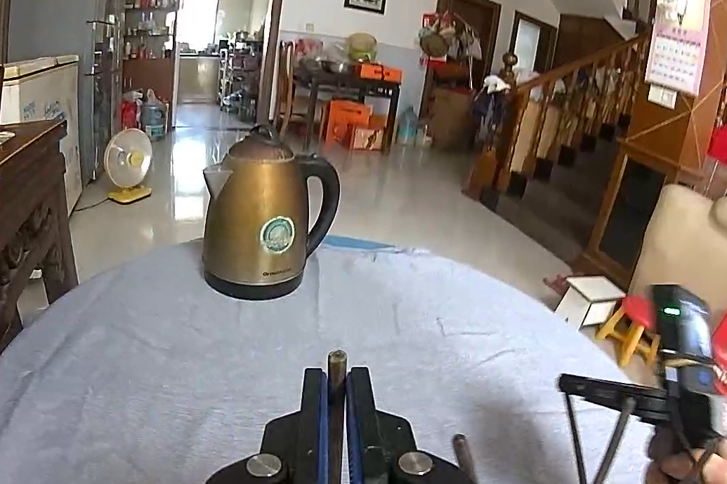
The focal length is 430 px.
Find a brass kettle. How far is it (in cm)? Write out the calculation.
Position in the image: (257, 239)
Endpoints: (217, 290), (292, 151)
Size in pixels = sqrt((292 - 217)^2 + (290 - 151)^2) = 158 px
True size: about 22.5 cm
Depth = focal length * true size / size in pixels = 430 * 22.5 / 158 = 61.2 cm
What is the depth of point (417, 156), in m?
4.32
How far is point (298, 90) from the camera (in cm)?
416.7
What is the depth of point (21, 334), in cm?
45.2
